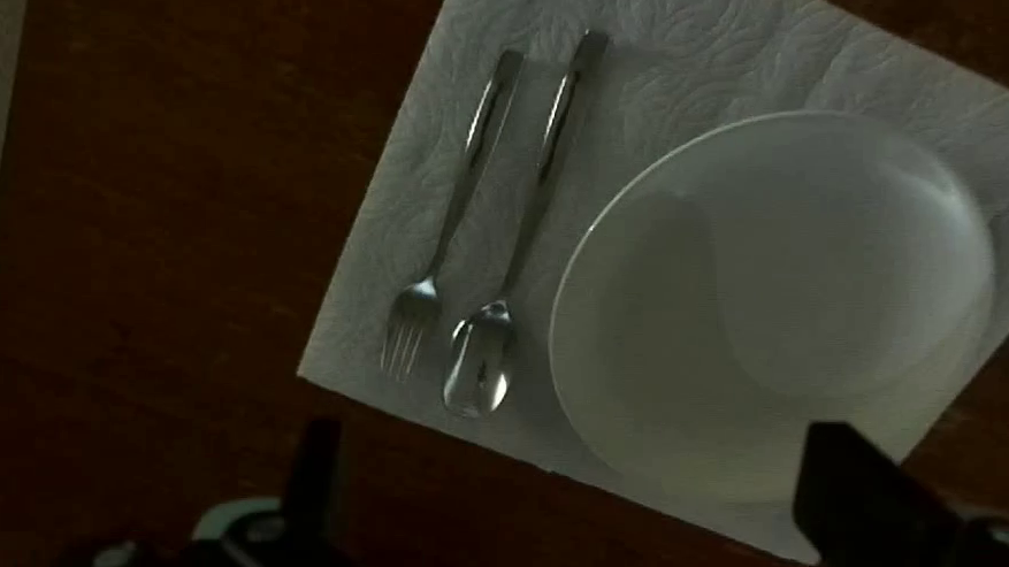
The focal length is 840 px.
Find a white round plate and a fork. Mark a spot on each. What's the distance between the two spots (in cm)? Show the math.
White round plate: at (772, 299), depth ≈ 45.2 cm
Fork: at (414, 316), depth ≈ 45.2 cm
Gap across the image ≈ 19.2 cm
Depth gap = 45.2 - 45.2 = 0.0 cm
Total distance = √(gap across the image² + depth gap²) = √(19.2² + 0.0²) = 19.2 cm
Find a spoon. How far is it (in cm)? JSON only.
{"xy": [479, 361], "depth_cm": 46.2}
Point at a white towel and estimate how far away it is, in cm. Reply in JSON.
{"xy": [680, 35], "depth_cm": 39.1}
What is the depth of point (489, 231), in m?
0.433
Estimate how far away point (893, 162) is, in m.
0.416
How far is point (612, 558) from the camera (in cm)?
54.0
